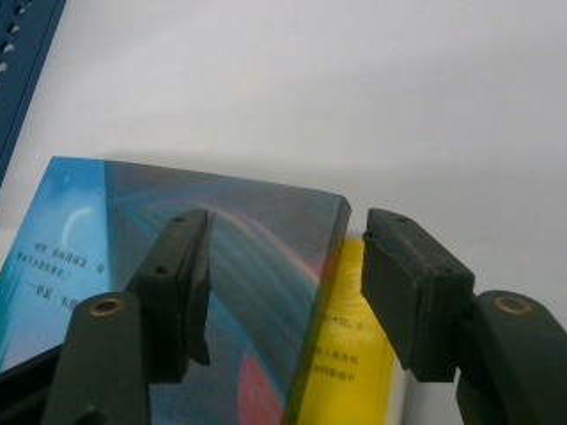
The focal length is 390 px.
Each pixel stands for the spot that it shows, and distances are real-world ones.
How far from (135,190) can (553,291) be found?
0.520ft

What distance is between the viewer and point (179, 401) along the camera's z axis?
125mm

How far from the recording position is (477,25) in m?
0.174

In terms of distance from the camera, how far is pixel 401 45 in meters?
0.185

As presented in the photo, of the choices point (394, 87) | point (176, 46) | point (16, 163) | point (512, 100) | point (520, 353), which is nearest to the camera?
point (520, 353)

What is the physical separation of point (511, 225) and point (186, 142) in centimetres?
15.8

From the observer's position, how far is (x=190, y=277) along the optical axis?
0.076 metres

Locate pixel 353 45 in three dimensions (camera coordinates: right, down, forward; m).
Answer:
(0.034, -0.083, 0.194)

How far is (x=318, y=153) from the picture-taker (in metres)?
0.180

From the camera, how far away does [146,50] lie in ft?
0.844

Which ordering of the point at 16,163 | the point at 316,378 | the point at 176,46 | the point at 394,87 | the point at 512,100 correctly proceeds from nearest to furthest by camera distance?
the point at 316,378
the point at 512,100
the point at 394,87
the point at 176,46
the point at 16,163

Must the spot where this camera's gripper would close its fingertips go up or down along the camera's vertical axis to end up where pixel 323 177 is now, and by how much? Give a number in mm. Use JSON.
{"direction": "up", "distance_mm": 22}

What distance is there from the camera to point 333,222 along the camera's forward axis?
0.129m

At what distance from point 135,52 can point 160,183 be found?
152 millimetres

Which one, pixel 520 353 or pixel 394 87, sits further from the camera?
pixel 394 87

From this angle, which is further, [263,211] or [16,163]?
[16,163]

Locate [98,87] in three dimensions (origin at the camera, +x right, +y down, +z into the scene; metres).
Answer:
(-0.131, -0.089, 0.263)

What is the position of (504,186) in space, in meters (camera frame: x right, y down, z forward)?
(0.080, -0.009, 0.147)

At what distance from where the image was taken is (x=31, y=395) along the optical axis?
5.9 centimetres

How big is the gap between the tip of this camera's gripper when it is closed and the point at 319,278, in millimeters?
22

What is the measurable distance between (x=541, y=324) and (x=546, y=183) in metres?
0.097

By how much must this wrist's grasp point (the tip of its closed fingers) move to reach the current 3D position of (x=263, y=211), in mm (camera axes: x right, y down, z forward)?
(-7, -7, 25)

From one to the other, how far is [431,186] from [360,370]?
0.076m

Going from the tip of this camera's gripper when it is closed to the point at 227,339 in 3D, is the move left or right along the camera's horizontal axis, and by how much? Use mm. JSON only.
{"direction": "left", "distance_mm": 18}

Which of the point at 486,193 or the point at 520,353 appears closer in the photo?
the point at 520,353

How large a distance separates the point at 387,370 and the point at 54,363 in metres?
0.098

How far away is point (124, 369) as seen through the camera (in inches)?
2.07
